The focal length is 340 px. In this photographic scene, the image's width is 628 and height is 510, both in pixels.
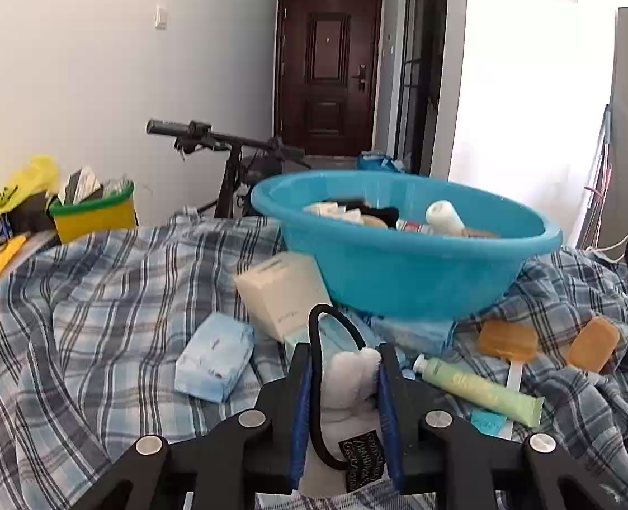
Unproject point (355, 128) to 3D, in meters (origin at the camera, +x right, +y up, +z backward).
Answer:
(0.490, 1.564, -4.030)

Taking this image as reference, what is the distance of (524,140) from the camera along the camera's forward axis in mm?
1421

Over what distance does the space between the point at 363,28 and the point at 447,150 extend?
2.876m

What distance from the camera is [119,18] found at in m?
0.771

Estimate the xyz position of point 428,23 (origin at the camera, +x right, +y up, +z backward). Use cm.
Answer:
(78.2, 168.3, -196.8)

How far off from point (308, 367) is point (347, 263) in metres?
0.182

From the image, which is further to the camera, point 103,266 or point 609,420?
point 103,266

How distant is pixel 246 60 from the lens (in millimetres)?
2443

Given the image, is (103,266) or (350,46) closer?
(103,266)

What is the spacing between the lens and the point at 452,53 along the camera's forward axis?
138.2 centimetres

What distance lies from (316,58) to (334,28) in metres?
0.440

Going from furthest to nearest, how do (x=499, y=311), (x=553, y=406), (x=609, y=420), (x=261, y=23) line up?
(x=261, y=23)
(x=499, y=311)
(x=553, y=406)
(x=609, y=420)

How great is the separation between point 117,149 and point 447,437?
1182 mm

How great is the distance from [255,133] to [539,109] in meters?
2.459

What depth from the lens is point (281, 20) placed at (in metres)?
3.418

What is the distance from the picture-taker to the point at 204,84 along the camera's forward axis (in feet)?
5.406

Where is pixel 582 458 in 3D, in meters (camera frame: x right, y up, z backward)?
(0.207, -0.161, -0.171)

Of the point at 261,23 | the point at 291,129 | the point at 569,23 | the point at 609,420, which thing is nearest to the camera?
the point at 609,420

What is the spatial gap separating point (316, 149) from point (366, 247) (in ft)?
13.618

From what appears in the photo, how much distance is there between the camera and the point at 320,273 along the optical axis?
12.25 inches

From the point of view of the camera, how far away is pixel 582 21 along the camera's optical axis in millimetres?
1037

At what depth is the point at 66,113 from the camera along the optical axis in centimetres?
66.9

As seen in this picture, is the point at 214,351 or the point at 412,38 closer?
the point at 214,351
